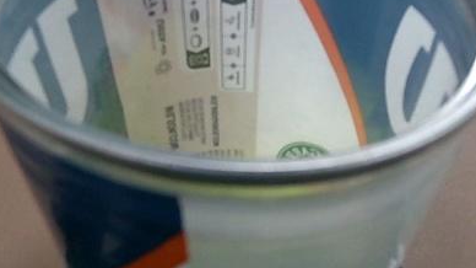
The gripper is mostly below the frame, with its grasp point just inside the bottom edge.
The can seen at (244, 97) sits 6 cm from the gripper's fingertips.
